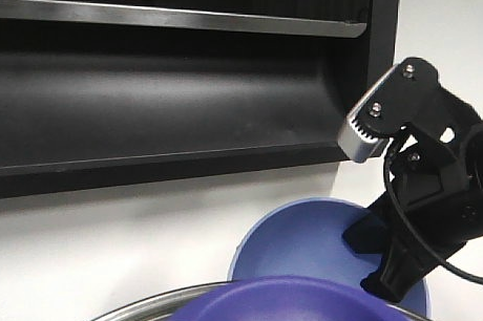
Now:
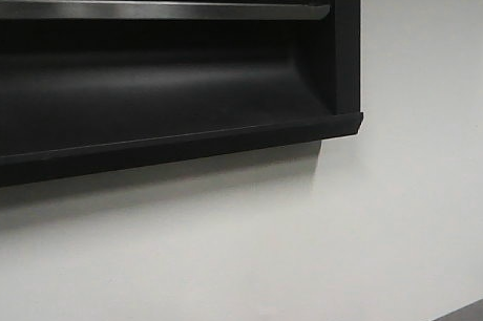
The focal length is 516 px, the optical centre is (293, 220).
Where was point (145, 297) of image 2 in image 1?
hidden
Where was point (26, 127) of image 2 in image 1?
[42, 135]
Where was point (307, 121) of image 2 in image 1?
[332, 142]
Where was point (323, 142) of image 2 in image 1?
[344, 162]
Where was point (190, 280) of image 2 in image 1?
hidden
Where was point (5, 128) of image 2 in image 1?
[19, 135]
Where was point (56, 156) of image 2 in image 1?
[72, 169]
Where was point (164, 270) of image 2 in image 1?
[171, 284]
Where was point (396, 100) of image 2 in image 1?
hidden
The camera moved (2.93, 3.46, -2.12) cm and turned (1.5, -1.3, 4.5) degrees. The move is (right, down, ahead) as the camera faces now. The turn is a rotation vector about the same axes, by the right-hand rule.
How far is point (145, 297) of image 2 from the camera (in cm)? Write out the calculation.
In image 1: hidden, so can't triangulate
Depth by eye ≈ 52.9 cm
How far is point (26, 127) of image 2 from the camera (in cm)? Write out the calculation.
In image 1: (42, 135)
Lens distortion: small
With the camera's turn undone = (42, 135) rotated by (-1.5, 1.3, -4.5) degrees = (52, 169)
Shift in y = 169 − 127 = 42 px
Pixels from centre = 169 − 220 = -51 px
Depth = (focal length × move down − pixels from centre × move ahead) ÷ shift = (516 × 3.46 − (-51) × (-2.12)) ÷ 42 = (1785.36 − 108.12) ÷ 42 = 1677.24 ÷ 42 = 39.9 cm
